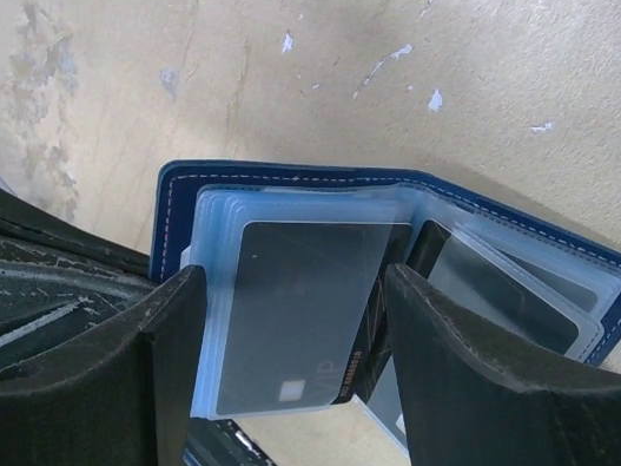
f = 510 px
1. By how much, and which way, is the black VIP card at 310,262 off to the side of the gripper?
Right 5 mm.
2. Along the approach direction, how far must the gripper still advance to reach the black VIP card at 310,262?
7 mm.
